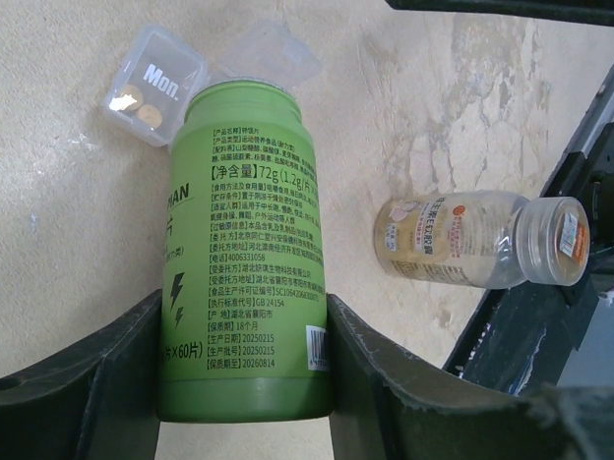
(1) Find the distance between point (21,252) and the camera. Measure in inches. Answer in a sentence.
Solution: The depth of point (21,252) is 5.7 inches.
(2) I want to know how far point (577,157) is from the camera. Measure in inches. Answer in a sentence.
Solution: Point (577,157) appears at a camera distance of 16.4 inches.
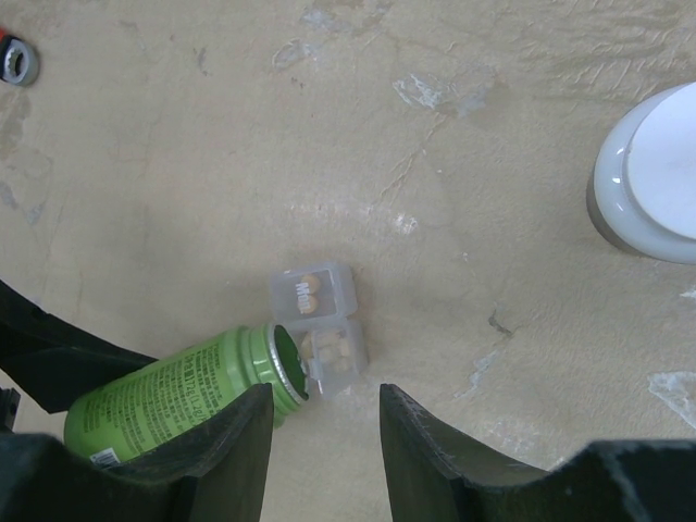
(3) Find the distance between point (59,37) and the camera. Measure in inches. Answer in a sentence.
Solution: The depth of point (59,37) is 13.2 inches.
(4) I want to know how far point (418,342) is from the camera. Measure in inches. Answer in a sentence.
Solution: Point (418,342) appears at a camera distance of 9.1 inches.
